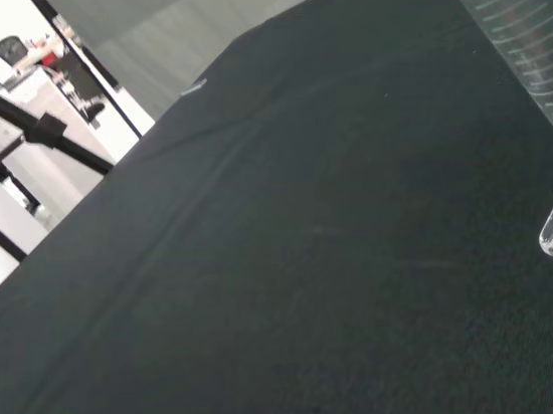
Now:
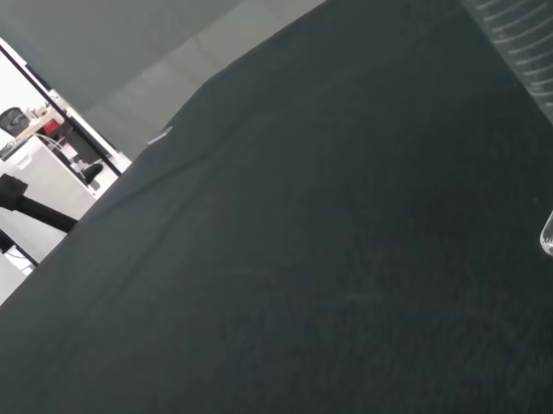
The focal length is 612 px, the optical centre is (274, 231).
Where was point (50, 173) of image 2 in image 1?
[55, 108]
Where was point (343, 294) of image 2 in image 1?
[416, 256]
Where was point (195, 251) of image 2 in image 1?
[256, 205]
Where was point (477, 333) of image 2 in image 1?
[546, 297]
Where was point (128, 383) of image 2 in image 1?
[206, 317]
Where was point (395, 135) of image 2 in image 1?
[457, 115]
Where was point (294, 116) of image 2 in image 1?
[345, 83]
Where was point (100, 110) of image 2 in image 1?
[111, 48]
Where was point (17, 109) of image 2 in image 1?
[16, 37]
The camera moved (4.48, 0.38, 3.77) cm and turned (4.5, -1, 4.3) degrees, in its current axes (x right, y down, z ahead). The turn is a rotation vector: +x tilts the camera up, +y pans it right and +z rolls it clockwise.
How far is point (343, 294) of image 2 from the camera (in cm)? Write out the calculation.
Match in image 1: (416, 256)
Lens distortion: small
Corrected for the turn = (416, 256) rotated by (-4.5, 1, -4.3) degrees = (431, 293)
Parallax in x = 431 - 343 = 88 px
Pixels from centre = 431 - 274 = 157 px
Depth = (focal length * move right - pixels from centre * move ahead) / parallax = (612 * 4.48 - 157 * 3.77) / 88 = (2741.76 - 591.89) / 88 = 2149.87 / 88 = 24.4 cm
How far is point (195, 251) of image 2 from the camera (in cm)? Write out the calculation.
Match in image 1: (256, 205)
Lens distortion: small
Corrected for the turn = (256, 205) rotated by (-4.5, 1, -4.3) degrees = (267, 254)
Parallax in x = 267 - 195 = 72 px
Pixels from centre = 267 - 274 = -7 px
Depth = (focal length * move right - pixels from centre * move ahead) / parallax = (612 * 4.48 - (-7) * 3.77) / 72 = (2741.76 - (-26.39)) / 72 = 2768.15 / 72 = 38.4 cm
